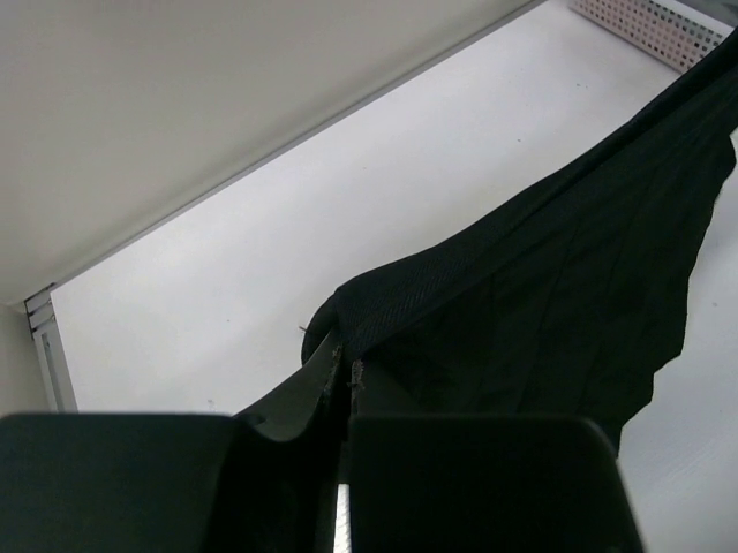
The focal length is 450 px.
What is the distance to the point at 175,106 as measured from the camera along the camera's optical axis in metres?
0.56

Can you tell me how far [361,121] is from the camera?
68.1 centimetres

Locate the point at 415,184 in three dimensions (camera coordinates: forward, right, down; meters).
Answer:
(0.613, 0.063, -0.130)

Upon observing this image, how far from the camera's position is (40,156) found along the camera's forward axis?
52.3 cm

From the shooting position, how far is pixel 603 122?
0.60 meters

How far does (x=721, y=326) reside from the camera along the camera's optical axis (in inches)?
18.23

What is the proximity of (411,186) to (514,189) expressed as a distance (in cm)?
13.5

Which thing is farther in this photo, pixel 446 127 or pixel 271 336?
pixel 446 127

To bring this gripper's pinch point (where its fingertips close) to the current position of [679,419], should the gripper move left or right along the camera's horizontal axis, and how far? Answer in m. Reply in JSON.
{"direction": "right", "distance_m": 0.306}

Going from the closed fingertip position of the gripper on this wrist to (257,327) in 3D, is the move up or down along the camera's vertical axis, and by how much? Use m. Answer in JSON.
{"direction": "down", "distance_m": 0.042}

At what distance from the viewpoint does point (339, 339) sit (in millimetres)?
128

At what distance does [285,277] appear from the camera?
58.8 cm

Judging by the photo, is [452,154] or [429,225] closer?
[429,225]

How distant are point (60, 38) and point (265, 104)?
24.8 centimetres

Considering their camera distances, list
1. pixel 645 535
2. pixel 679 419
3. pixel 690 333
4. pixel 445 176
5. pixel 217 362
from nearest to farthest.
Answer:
pixel 645 535
pixel 679 419
pixel 690 333
pixel 217 362
pixel 445 176

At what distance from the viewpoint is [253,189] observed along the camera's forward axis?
0.66 m

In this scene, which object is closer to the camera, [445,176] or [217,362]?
[217,362]

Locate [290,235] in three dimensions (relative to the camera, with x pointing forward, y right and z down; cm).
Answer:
(61.5, -10.7, -6.1)

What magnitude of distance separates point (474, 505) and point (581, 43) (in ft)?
2.63

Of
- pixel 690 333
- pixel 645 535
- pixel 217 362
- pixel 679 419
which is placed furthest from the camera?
pixel 217 362

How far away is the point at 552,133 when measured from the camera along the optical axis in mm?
608

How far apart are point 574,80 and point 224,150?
51.3cm

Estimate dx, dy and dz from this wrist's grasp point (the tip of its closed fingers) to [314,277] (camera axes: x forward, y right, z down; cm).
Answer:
(43.1, -6.4, -2.1)

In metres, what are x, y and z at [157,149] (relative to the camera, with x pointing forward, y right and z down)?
(0.596, -0.280, -0.175)

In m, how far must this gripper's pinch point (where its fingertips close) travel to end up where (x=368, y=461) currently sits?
0.12

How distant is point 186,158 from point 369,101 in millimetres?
286

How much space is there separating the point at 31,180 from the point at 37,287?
19.7cm
